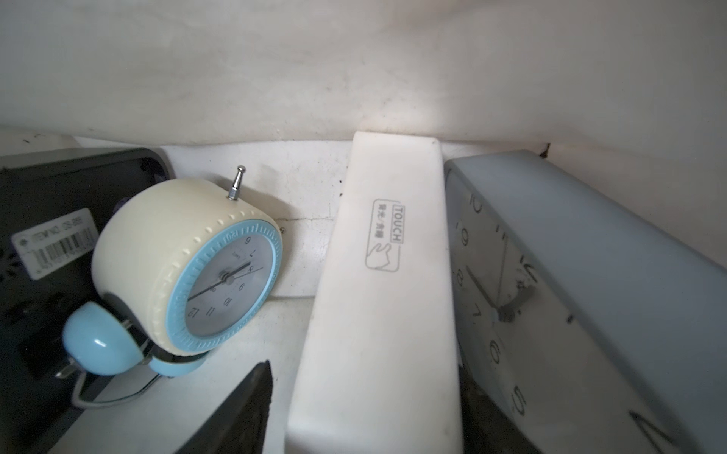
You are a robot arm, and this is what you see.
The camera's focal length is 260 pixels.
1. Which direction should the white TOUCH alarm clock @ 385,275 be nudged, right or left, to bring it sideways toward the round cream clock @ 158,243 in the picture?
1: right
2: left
2
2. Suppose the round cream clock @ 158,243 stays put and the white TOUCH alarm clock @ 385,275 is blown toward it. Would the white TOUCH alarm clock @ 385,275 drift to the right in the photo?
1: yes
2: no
2
